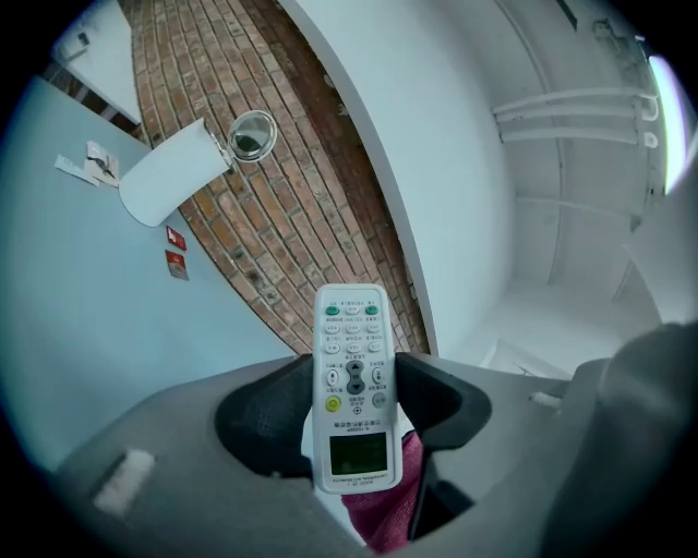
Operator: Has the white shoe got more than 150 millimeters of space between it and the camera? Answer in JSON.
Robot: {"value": null}
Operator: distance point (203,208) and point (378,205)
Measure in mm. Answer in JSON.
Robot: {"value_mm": 649}
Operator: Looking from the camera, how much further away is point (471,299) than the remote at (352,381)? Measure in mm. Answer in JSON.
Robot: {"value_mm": 998}
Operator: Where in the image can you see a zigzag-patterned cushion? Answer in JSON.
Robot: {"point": null}
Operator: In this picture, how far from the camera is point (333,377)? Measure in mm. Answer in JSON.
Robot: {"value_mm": 82}
